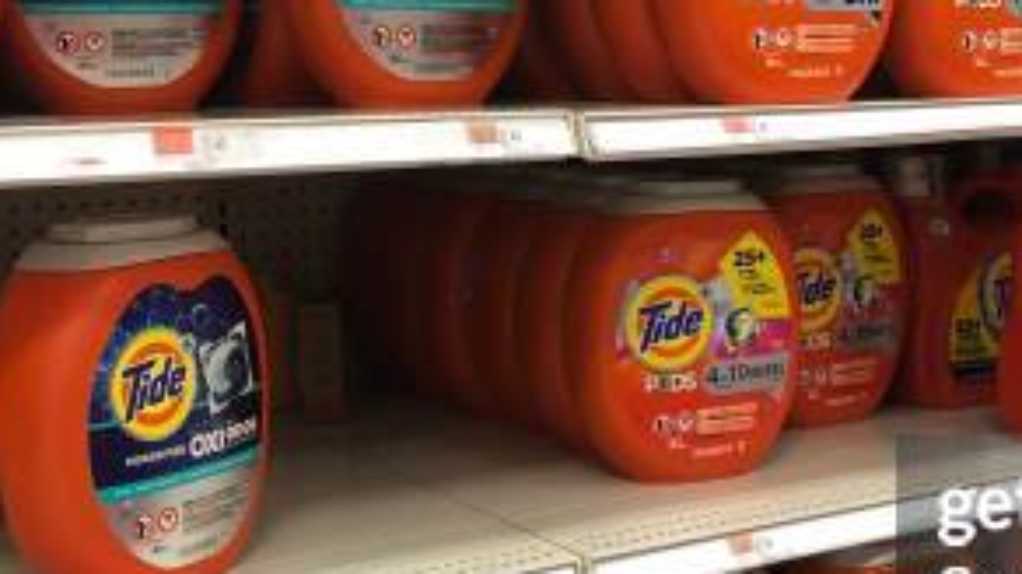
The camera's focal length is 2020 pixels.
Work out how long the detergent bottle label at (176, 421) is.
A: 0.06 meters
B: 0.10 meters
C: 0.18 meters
C
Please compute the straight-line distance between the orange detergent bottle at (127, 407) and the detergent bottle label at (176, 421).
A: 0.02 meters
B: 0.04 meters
B
